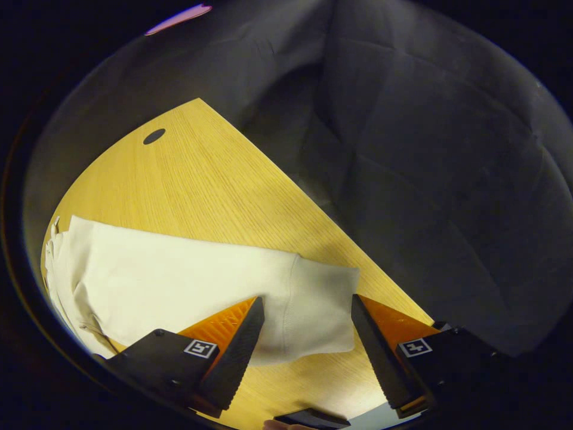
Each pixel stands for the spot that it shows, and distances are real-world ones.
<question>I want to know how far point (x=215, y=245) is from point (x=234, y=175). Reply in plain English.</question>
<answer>The 3D distance between point (x=215, y=245) and point (x=234, y=175) comes to 9.1 cm.</answer>
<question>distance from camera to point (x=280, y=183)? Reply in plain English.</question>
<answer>The estimated depth of point (x=280, y=183) from the camera is 19.7 cm.</answer>
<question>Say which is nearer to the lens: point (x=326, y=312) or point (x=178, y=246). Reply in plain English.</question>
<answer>Looking at point (x=326, y=312) and point (x=178, y=246), what sits nearer the lens is point (x=326, y=312).</answer>
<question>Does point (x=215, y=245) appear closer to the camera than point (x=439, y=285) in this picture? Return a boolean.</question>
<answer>true</answer>
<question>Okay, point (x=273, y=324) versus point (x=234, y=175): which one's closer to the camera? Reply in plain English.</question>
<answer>Between point (x=273, y=324) and point (x=234, y=175), the one closer to the camera is point (x=273, y=324).</answer>
